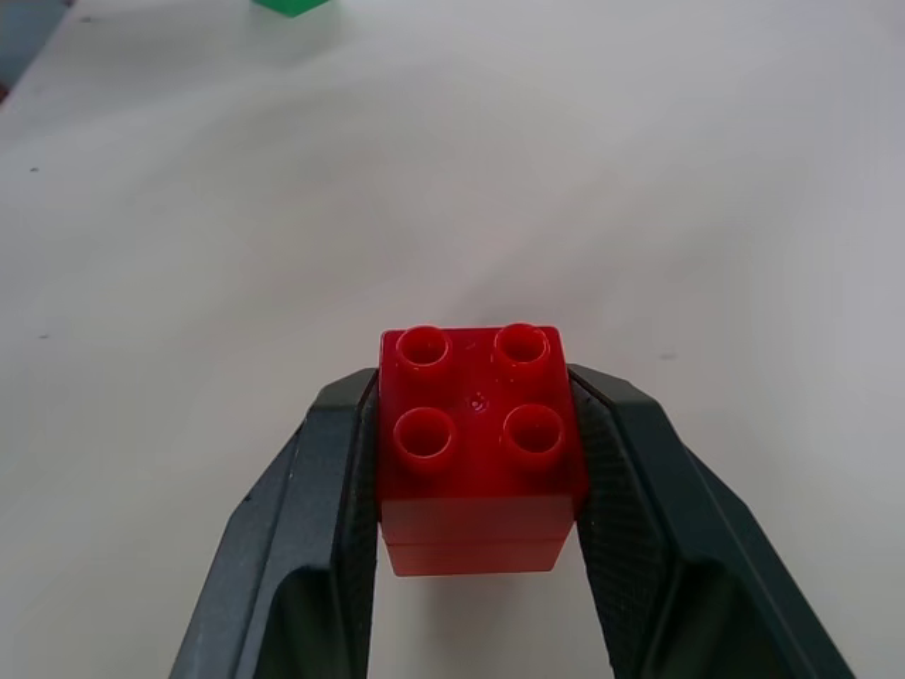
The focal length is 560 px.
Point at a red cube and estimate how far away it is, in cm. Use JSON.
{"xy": [478, 447], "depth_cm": 8.1}
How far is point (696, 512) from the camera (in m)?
0.061
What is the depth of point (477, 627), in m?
0.097
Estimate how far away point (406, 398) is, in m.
0.086
